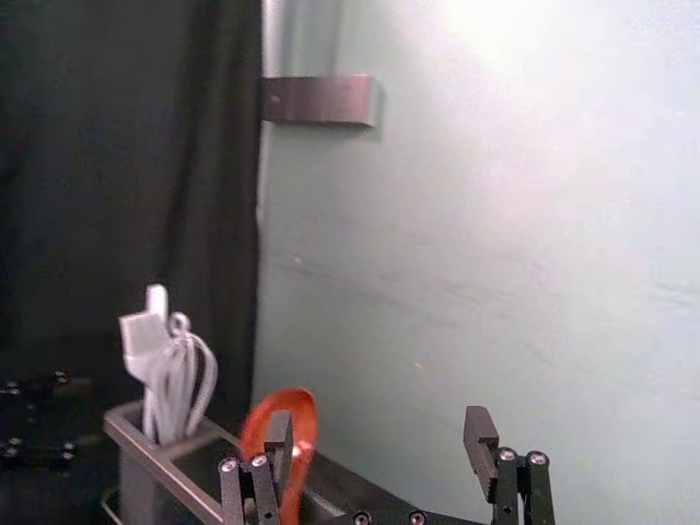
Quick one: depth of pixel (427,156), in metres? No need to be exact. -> 0.77
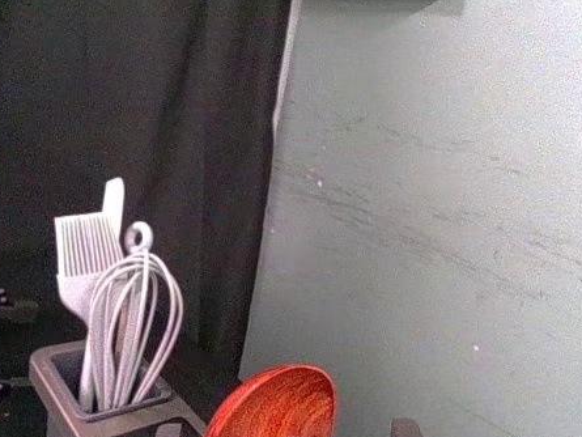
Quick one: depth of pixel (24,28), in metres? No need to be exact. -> 0.71
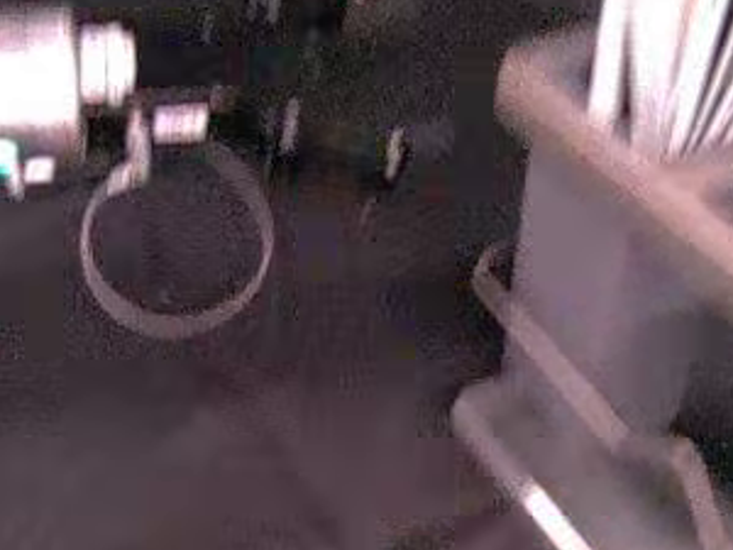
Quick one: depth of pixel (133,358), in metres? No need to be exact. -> 0.44
